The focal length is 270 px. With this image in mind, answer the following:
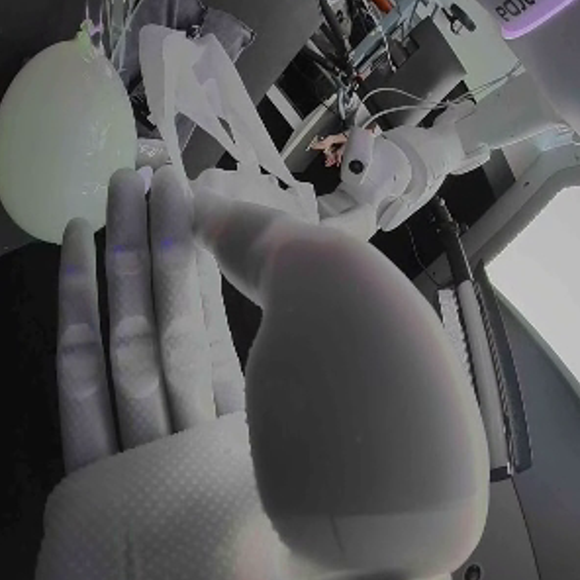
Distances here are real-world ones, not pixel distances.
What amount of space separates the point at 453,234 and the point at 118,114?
72.6 cm

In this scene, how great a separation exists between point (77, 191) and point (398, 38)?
1.61m

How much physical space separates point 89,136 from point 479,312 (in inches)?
27.59

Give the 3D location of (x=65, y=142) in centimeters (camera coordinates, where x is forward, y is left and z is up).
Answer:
(16.6, 19.7, 10.8)

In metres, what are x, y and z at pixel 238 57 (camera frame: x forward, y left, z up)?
(0.478, 0.103, 0.402)

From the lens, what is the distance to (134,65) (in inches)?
11.48

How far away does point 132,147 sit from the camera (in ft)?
0.77

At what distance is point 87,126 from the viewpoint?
0.18 metres

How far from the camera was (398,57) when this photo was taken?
116.0 centimetres

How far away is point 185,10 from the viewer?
0.915ft

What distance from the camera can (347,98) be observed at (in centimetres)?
150.9

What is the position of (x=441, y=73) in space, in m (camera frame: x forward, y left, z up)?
(1.103, -0.826, 0.907)

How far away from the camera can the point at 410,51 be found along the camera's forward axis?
113.4 cm

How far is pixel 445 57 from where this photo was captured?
1081 millimetres

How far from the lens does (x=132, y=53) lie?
0.28 metres
